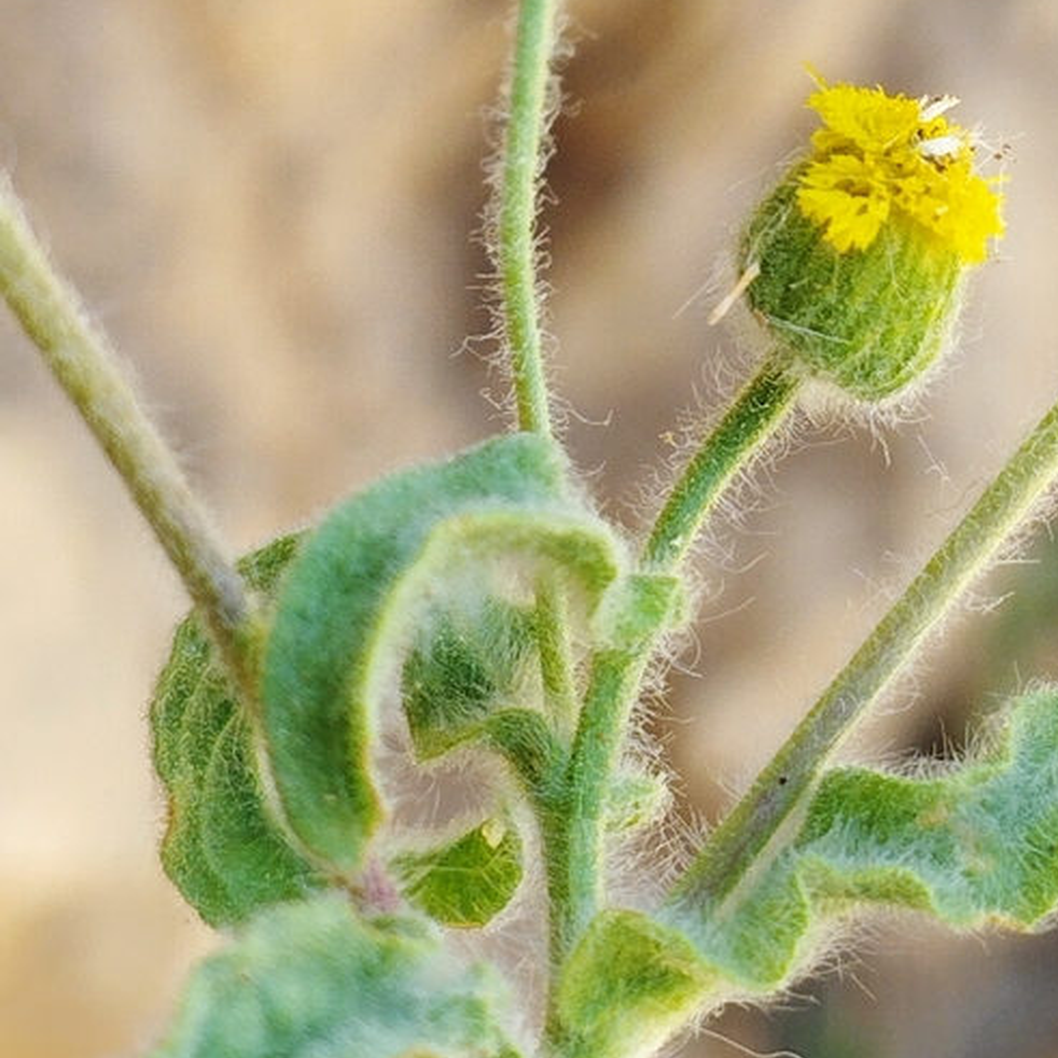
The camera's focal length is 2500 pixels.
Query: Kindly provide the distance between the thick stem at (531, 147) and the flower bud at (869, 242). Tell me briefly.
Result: It comes to 0.011 m.
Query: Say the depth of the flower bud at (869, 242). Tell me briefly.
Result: I'd say 0.075 m.
